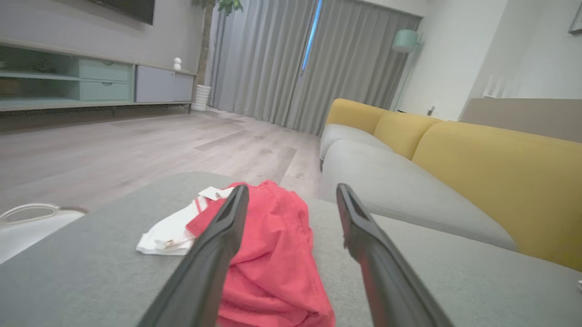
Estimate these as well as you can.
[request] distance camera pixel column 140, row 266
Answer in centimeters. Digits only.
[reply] 22.7
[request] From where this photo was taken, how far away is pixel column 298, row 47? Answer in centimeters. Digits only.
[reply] 337.9
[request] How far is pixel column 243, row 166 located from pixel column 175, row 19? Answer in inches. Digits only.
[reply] 88.0
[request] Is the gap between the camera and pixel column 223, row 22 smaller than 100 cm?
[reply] No
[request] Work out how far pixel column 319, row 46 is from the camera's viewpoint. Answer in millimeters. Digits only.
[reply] 3345
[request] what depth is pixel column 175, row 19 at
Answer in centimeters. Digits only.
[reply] 251.7
